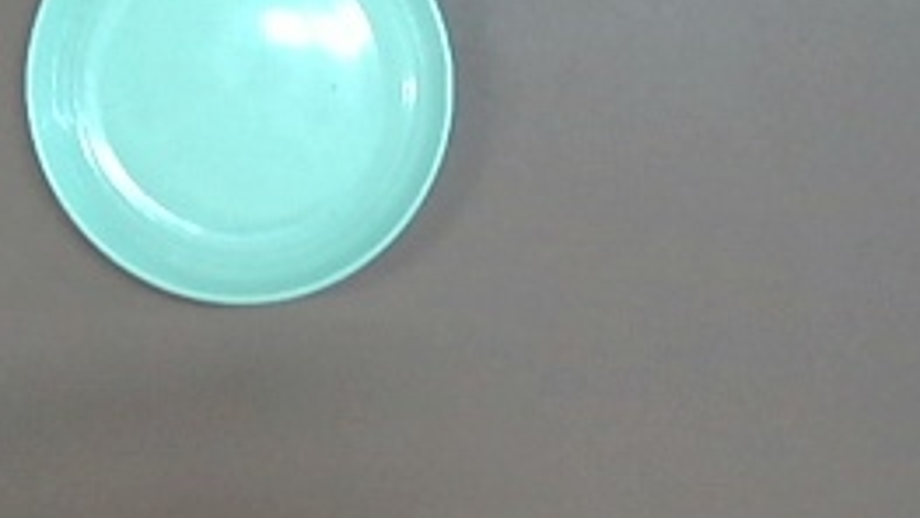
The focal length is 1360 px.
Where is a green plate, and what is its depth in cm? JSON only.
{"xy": [239, 64], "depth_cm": 64.8}
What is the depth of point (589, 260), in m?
0.67
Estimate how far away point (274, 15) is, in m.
0.64
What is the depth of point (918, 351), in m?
0.67
